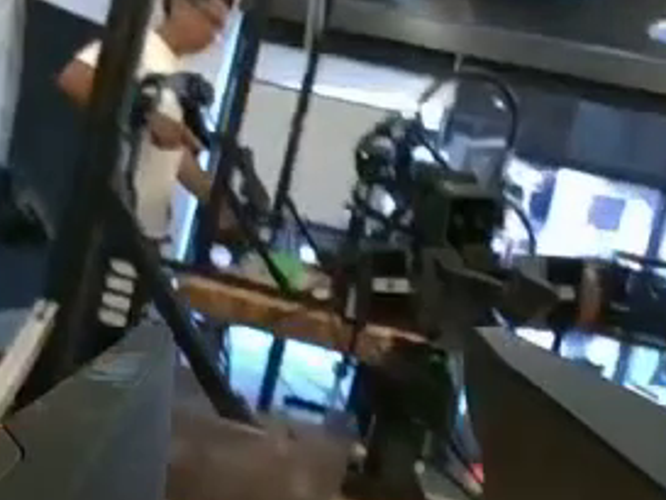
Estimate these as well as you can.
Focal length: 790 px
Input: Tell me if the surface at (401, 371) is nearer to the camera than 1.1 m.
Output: Yes.
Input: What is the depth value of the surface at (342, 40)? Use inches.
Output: 149.0 in.
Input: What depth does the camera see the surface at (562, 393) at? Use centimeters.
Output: 8.7 cm.
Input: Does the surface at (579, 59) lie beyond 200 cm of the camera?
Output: Yes.
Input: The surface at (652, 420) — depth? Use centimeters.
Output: 8.0 cm.
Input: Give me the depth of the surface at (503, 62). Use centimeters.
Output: 383.2 cm.
